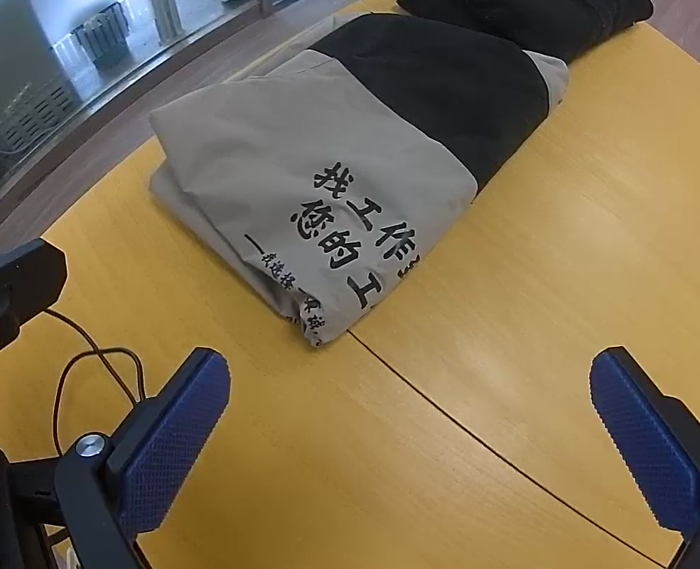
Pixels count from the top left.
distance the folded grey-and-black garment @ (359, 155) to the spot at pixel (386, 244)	98mm
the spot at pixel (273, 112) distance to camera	425mm
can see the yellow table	YES
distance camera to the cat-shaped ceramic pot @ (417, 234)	no cat-shaped ceramic pot in view
